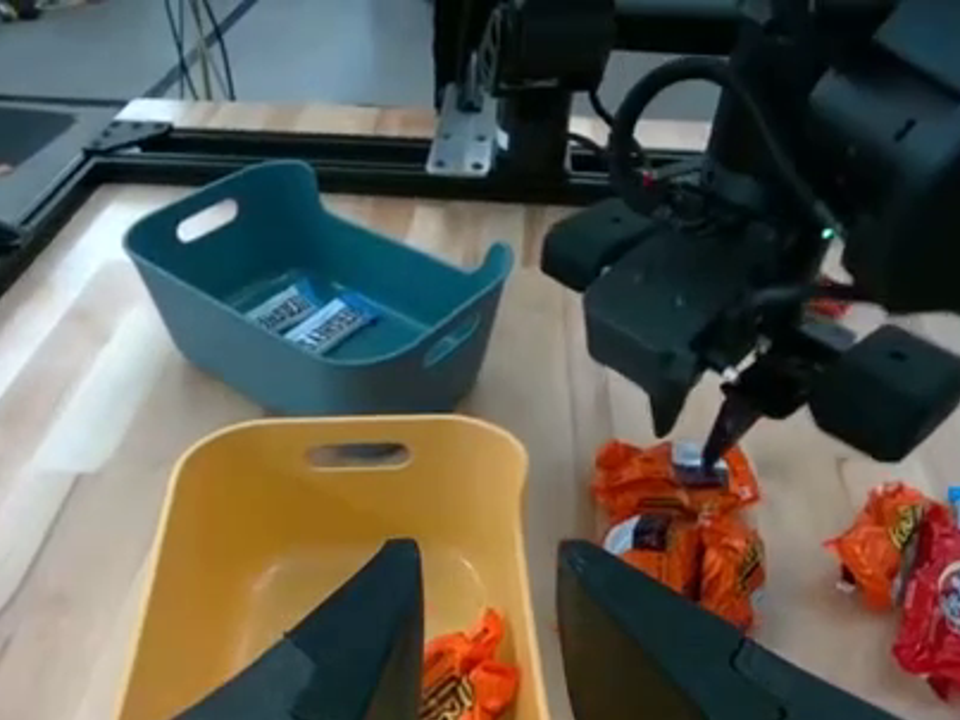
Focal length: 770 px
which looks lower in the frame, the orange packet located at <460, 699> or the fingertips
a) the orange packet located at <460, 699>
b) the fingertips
a
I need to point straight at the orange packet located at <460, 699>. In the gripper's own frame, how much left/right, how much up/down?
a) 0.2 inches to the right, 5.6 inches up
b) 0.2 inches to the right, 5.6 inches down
b
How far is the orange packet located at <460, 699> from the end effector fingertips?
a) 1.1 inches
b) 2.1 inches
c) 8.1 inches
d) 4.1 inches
c
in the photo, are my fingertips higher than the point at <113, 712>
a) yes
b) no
a
